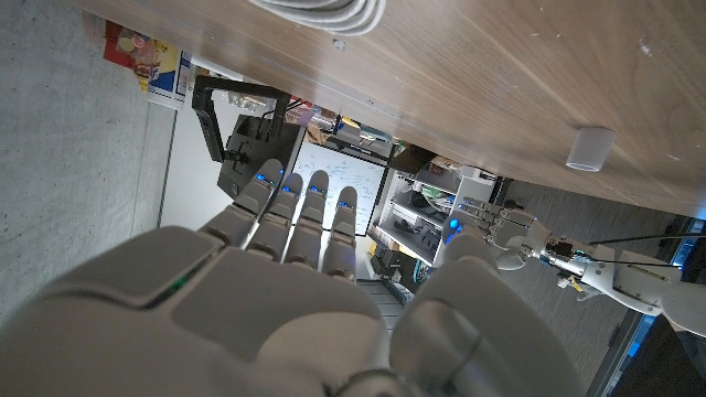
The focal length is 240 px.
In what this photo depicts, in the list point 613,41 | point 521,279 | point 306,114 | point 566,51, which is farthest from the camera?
point 521,279

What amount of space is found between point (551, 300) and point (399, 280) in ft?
4.903

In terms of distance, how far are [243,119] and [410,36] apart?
3.643ft

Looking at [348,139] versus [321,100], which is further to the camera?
[348,139]

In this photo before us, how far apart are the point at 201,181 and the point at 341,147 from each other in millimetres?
1349

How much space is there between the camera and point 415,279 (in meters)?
2.699

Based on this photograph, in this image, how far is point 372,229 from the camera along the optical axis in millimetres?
2987

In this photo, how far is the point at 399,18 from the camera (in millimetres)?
210

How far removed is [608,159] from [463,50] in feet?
1.184

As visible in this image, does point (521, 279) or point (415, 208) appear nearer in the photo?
point (521, 279)

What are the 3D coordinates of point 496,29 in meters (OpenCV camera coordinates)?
(0.114, -0.124, 0.187)

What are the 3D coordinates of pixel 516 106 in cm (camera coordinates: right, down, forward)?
(21.3, -11.5, 30.9)

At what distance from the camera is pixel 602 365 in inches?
62.38

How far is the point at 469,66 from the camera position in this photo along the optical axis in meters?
0.253

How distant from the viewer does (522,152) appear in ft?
1.776

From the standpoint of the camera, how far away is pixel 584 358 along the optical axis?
163.2cm

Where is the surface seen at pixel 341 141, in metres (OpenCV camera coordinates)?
(-0.067, -0.582, 2.448)

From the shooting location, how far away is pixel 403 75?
328 mm

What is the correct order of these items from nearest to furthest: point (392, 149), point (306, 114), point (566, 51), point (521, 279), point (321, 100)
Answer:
1. point (566, 51)
2. point (321, 100)
3. point (306, 114)
4. point (521, 279)
5. point (392, 149)

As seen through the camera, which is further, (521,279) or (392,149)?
(392,149)

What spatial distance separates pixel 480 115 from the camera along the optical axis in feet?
1.259

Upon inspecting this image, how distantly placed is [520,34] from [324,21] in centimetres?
14.8

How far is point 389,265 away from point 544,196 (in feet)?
5.243
